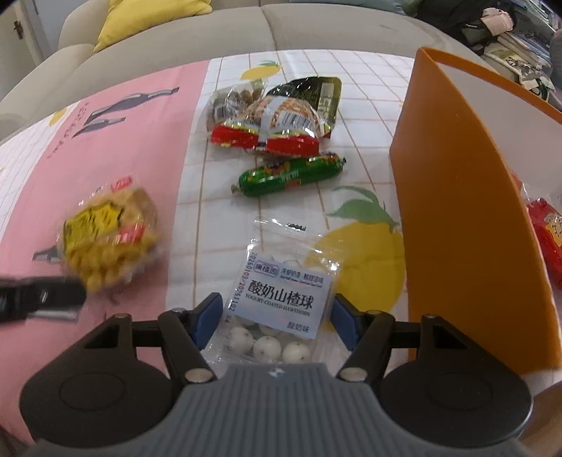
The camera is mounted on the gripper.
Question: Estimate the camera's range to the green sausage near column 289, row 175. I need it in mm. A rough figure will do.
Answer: About 197 millimetres.

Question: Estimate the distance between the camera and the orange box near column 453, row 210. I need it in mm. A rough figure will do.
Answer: About 111 millimetres.

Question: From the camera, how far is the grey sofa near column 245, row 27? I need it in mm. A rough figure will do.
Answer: About 499 millimetres.

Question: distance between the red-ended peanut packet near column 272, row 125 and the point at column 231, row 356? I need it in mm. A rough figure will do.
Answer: About 156 millimetres.

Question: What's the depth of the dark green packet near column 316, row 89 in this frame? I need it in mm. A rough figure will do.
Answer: About 255 millimetres.

